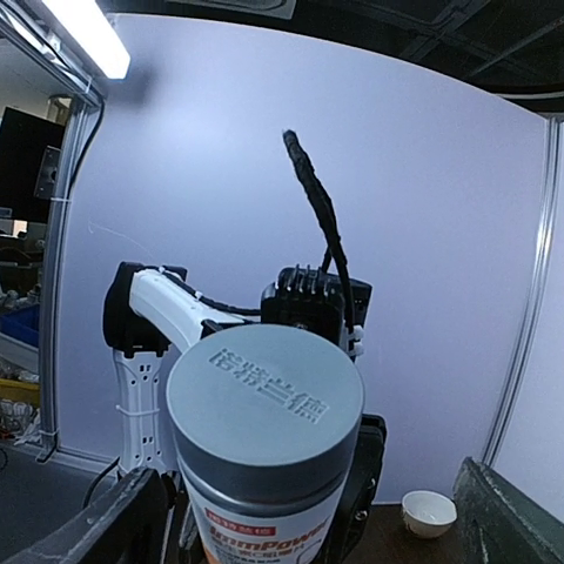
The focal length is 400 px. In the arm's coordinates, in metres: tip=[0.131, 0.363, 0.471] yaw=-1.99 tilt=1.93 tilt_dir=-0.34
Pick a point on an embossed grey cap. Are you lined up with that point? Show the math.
Embossed grey cap: pixel (266, 398)
Where the gripper would land, going straight down: (310, 492)
Error right in the image ≈ -0.015 m
Error up in the image ≈ 0.004 m
Image right, in the arm's axes = (cos(yaw), sin(yaw)) = (cos(-1.99), sin(-1.99)) = (-0.407, -0.913)
Image up, in the arm's axes = (-sin(yaw), cos(yaw)) = (0.913, -0.407)
Move = error right × image right + error up × image up = -0.015 × (-0.407, -0.913) + 0.004 × (0.913, -0.407) = (0.010, 0.012) m
New position = tip + move = (0.131, 0.363) + (0.010, 0.012) = (0.141, 0.375) m
Distance to move = √(0.010² + 0.012²) = 0.016 m
Lined up (within 0.02 m)? 0.016 < 0.02, so yes
